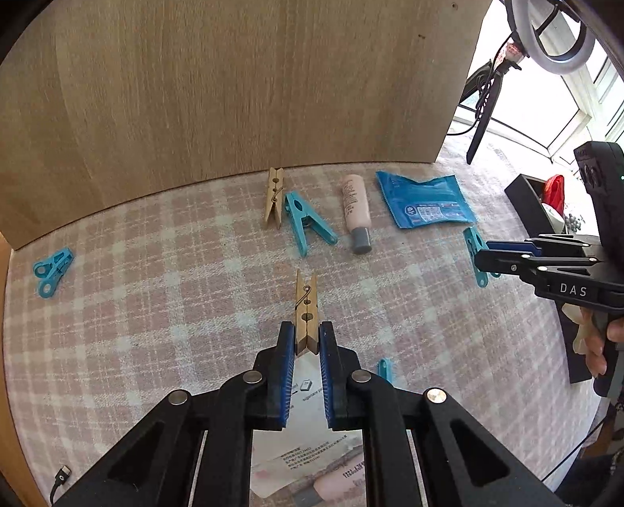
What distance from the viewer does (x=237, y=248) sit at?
0.18m

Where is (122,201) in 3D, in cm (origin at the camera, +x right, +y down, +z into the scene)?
(-17.4, -5.0, 17.2)

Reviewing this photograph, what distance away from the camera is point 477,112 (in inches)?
10.13

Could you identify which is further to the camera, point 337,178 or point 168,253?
point 337,178

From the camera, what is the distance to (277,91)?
157 mm

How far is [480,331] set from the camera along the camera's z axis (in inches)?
7.16

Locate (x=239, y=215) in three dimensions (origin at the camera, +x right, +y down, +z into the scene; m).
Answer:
(-0.058, -0.031, 0.189)

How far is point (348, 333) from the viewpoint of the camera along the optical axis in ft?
0.53

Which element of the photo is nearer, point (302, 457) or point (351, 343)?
point (302, 457)

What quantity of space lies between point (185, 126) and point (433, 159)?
0.28 metres

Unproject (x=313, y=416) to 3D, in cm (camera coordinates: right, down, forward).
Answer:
(0.1, 9.7, 12.3)

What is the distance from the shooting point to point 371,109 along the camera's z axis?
0.635 feet

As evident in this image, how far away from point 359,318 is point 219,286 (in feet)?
0.33

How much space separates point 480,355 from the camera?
171 millimetres

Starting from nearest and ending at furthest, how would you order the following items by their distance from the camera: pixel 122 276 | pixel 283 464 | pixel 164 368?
pixel 283 464 < pixel 164 368 < pixel 122 276

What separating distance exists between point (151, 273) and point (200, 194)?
8.0 centimetres

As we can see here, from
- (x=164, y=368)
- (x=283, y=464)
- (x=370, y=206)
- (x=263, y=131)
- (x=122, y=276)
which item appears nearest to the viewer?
(x=283, y=464)

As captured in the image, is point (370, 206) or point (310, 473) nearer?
point (310, 473)

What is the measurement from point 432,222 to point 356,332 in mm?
134

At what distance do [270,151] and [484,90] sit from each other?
322 millimetres

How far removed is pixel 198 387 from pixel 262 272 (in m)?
0.09

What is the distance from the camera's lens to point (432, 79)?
177 millimetres

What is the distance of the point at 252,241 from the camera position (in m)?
0.18
